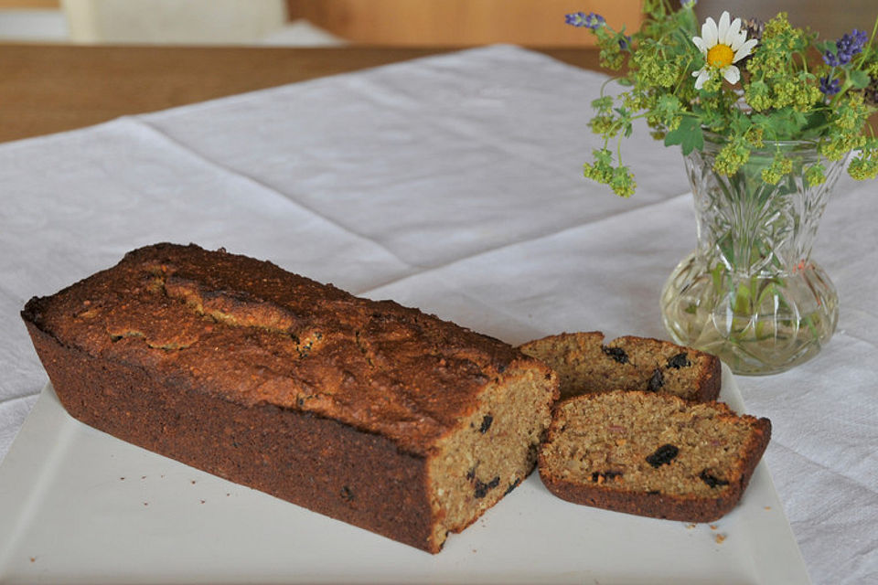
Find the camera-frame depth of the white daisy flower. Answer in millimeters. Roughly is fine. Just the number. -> 675
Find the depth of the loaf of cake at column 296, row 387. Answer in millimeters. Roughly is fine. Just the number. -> 677
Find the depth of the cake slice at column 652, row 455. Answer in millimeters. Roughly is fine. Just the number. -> 689
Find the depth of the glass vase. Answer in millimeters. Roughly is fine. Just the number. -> 782
